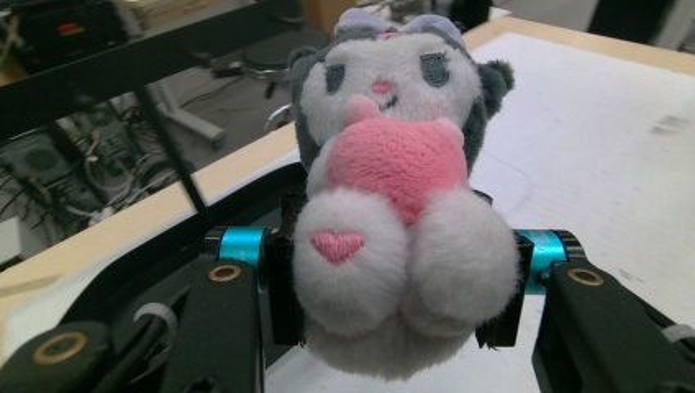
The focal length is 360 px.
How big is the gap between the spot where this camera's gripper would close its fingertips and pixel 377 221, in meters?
0.051

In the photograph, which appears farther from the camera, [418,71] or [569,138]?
[569,138]

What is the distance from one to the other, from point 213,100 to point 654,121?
192.2cm

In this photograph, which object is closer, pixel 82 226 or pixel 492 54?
pixel 492 54

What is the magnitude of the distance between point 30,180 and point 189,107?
2.776 feet

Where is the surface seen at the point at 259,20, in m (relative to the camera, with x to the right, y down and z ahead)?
(-0.062, -0.124, 0.249)

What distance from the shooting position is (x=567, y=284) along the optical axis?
0.068 meters

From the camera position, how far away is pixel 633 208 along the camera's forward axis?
1.086 ft

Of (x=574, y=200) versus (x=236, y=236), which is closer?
(x=236, y=236)

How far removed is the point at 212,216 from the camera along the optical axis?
34.9 centimetres

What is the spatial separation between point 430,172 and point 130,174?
5.760ft

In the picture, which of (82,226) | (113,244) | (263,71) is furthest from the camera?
(82,226)

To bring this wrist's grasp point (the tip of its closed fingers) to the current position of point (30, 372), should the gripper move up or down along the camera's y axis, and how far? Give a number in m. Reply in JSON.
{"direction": "down", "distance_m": 0.017}

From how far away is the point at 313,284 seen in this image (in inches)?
2.48

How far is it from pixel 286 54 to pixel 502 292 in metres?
1.208

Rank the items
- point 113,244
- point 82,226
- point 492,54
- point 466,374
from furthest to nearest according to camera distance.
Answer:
point 82,226
point 492,54
point 113,244
point 466,374

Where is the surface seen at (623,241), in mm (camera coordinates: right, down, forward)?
(240, 39, 307)

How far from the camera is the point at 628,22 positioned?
164.0 cm

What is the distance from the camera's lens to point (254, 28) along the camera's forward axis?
0.250m

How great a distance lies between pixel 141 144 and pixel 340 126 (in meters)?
1.749

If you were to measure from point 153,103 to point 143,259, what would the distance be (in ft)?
0.504

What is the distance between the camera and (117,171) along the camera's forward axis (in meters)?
1.512

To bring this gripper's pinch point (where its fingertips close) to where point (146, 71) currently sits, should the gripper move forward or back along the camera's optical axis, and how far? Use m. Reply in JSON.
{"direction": "forward", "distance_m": 0.102}

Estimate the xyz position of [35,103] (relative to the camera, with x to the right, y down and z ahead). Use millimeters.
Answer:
(-167, -50, 188)

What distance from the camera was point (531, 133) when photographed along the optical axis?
42.6 cm

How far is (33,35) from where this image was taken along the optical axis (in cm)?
204.2

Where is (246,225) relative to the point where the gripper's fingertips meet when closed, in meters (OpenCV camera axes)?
(-0.112, 0.022, 0.249)
